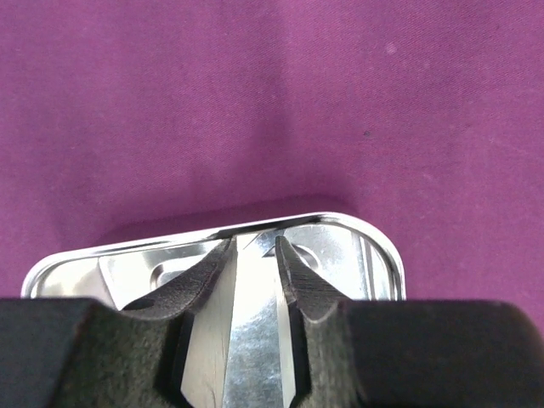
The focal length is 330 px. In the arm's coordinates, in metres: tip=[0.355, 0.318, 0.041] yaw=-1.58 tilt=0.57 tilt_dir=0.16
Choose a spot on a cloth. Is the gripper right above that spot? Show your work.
Cloth: pixel (146, 110)
Where the gripper would land: (260, 231)
Error right in the image ~ -0.053 m
Error up in the image ~ 0.059 m
Image right, in the arm's axes = (cos(yaw), sin(yaw)) = (cos(-1.58), sin(-1.58)) = (-0.009, -1.000)
Image up, in the arm's axes = (-sin(yaw), cos(yaw)) = (1.000, -0.009)
Move = error right * image right + error up * image up = -0.053 * (-0.009, -1.000) + 0.059 * (1.000, -0.009) = (0.059, 0.052) m
Target = tip + move = (0.355, 0.318) + (0.059, 0.052) = (0.414, 0.370) m
Distance to move = sqrt(0.059**2 + 0.052**2) = 0.079 m
Lined up (within 0.02 m)? 0.079 >= 0.02, so no
